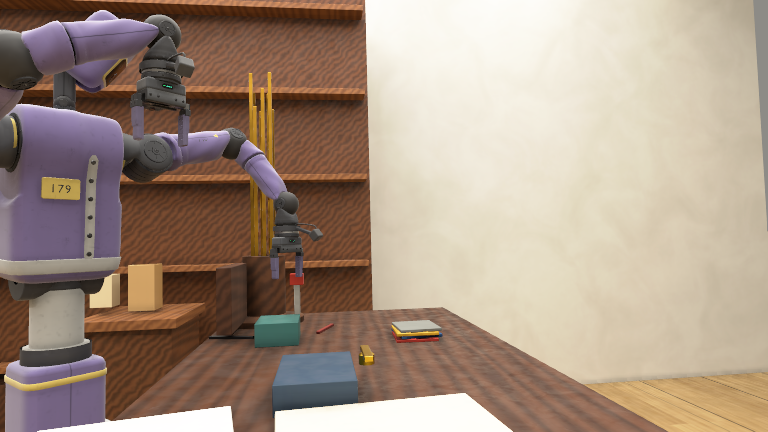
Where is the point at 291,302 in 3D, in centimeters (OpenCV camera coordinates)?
(-48.9, 45.7, 258.7)

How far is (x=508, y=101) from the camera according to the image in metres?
3.408

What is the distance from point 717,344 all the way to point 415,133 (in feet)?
8.681

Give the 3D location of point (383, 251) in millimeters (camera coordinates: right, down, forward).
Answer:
(-3, 235, 3245)

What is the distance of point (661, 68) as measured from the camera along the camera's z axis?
356.9 centimetres

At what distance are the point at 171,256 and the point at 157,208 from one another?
0.847 feet

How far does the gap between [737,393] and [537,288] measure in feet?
4.495

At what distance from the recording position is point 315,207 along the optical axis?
2.627 meters

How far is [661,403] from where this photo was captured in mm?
2963

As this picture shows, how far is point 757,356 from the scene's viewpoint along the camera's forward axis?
3552 mm

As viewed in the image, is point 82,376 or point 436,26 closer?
point 82,376

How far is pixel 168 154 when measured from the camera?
110.5 centimetres

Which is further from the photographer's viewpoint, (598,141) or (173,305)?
(598,141)

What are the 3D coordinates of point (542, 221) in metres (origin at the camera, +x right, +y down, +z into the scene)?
(1.100, 0.038, 3.396)

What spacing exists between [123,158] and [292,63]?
70.08 inches

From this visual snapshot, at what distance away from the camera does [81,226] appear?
954 millimetres

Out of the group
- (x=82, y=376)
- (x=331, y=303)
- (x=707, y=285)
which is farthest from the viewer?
(x=707, y=285)

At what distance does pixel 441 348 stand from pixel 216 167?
1820mm

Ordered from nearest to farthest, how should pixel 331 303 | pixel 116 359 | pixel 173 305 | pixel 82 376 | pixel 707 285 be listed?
pixel 82 376 < pixel 116 359 < pixel 173 305 < pixel 331 303 < pixel 707 285

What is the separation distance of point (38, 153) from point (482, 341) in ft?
3.418

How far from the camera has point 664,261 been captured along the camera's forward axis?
3.496 m

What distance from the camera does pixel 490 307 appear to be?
3.318 metres

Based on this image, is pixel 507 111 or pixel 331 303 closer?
pixel 331 303
